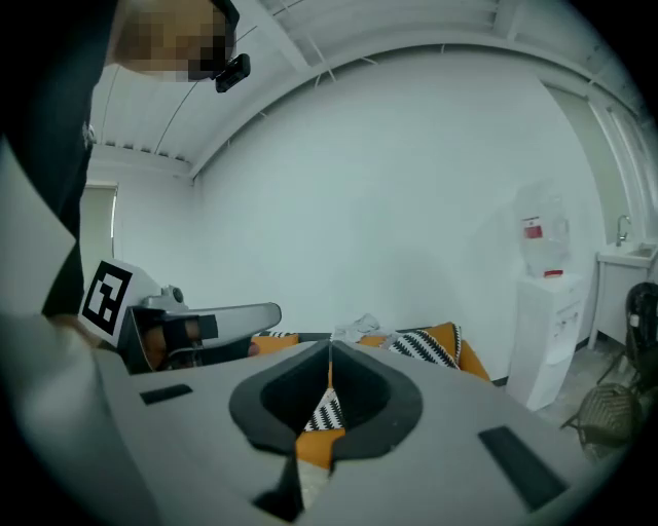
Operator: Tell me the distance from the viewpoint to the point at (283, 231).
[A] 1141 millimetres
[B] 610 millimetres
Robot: [A] 1141 millimetres
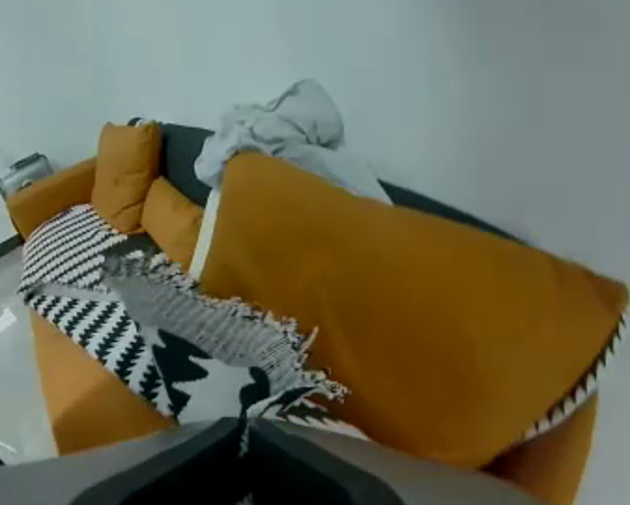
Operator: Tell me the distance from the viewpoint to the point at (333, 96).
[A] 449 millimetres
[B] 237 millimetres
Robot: [A] 449 millimetres
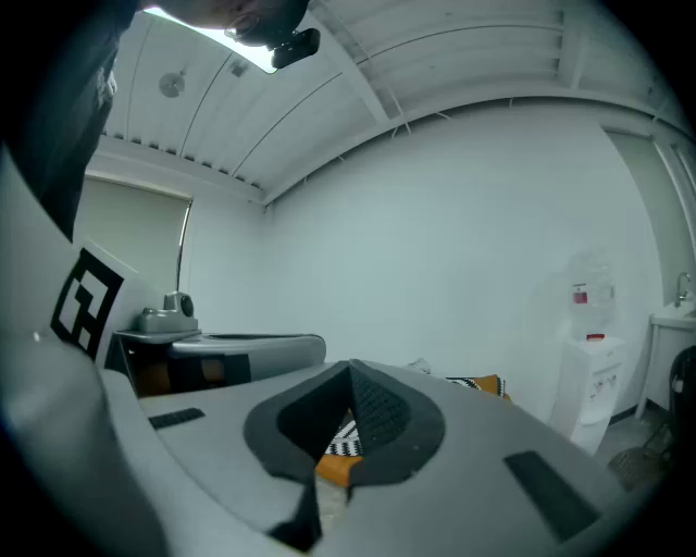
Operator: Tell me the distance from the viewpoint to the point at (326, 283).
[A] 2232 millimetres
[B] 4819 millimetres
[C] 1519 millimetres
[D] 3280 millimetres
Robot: [C] 1519 millimetres
